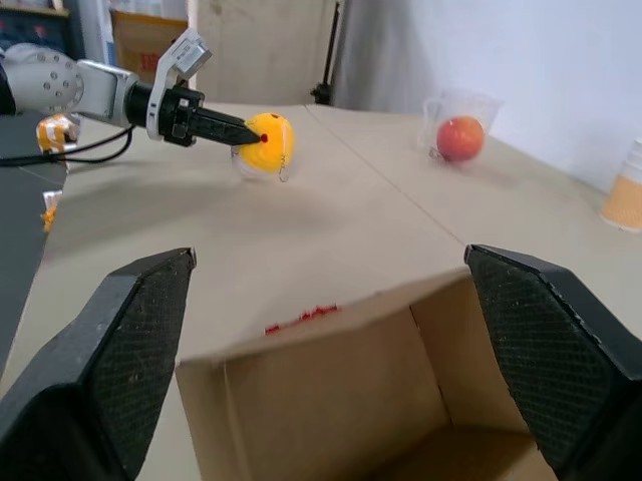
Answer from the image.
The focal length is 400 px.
1. Say the depth of the spot at pixel (284, 126). Reply in plain English.
The depth is 43.7 centimeters.
2. How far is the spot at pixel (560, 171) from me, looking through this camera? Reply in plain English.
That's 73.2 centimeters.
3. Is the spot at pixel (159, 346) at a shallower depth than the spot at pixel (104, 80)? Yes or no?
Yes.
4. Along the viewing direction, how far away is the spot at pixel (419, 360)? Reply in plain English.
It's about 24.9 centimeters away.
5. What is the depth value of the spot at pixel (49, 311)? Reply in plain English.
Its depth is about 27.6 centimeters.
6. Camera-to-spot at pixel (475, 258) range? Reply in plain English.
Depth: 10.2 centimeters.
7. Find the real distance, not the image one, between the spot at pixel (419, 360) and the spot at pixel (284, 126). Reply in plain English.
That's roughly 29.3 centimeters.
